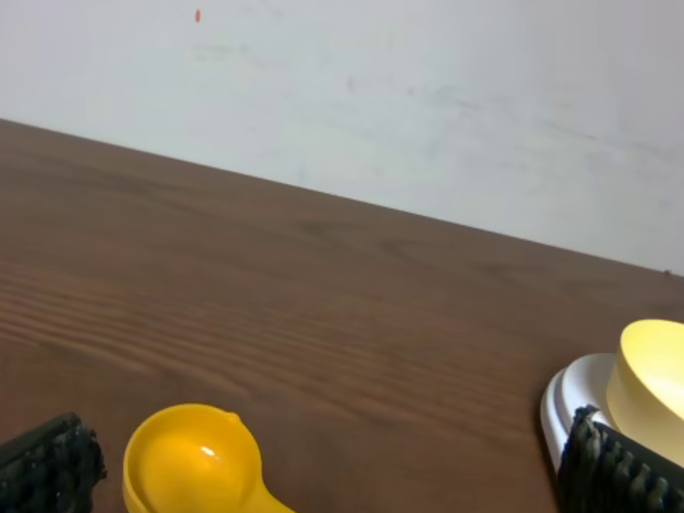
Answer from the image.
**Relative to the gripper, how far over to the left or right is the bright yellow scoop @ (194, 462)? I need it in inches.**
left by 2.9 inches

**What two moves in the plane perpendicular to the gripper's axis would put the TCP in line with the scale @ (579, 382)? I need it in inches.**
right by 6.7 inches, then down by 5.7 inches

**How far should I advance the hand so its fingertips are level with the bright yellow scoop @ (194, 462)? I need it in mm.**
121 millimetres

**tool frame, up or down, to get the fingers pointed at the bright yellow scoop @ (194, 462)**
down

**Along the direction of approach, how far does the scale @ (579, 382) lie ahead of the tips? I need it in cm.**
20.3 centimetres

